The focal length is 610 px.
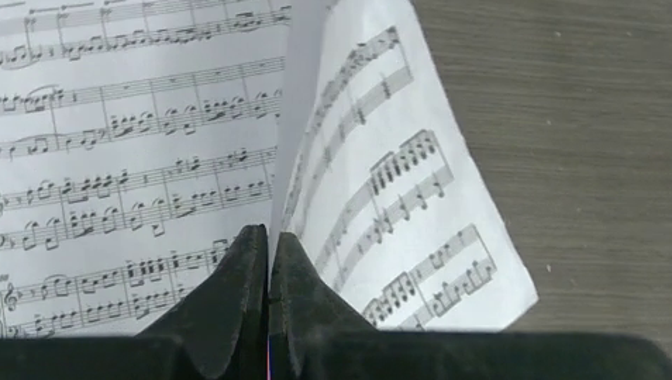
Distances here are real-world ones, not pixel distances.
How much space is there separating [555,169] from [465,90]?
0.06 m

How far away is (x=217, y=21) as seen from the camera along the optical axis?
29.9cm

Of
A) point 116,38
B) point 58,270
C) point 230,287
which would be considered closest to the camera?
point 230,287

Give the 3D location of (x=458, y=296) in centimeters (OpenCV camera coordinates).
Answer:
(5.8, 5.1, 30.3)

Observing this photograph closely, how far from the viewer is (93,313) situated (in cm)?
26.1

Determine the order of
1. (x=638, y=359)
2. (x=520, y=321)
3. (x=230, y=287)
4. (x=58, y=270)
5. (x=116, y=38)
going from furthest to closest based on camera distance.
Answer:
(x=520, y=321), (x=116, y=38), (x=58, y=270), (x=230, y=287), (x=638, y=359)

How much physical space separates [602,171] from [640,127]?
37 mm

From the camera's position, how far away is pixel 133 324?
265 millimetres

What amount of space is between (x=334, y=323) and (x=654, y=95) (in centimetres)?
33.1

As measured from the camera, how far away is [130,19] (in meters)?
0.29

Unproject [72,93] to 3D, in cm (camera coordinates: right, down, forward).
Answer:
(-12.4, -4.5, 27.4)

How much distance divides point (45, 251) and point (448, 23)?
23.5 centimetres

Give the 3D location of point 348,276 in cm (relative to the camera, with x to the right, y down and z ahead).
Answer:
(0.5, 4.0, 28.2)

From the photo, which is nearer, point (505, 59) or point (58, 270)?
point (58, 270)

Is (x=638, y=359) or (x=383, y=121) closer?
(x=638, y=359)

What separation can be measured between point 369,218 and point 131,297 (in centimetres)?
11.5

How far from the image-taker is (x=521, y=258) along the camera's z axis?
321 millimetres

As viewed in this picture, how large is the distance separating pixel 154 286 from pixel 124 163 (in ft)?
0.19

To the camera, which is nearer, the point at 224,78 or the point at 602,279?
the point at 224,78

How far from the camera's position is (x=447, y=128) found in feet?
1.05

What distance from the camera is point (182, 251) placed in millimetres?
277

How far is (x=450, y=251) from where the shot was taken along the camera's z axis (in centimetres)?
30.6

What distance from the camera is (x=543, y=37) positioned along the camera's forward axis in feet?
1.14
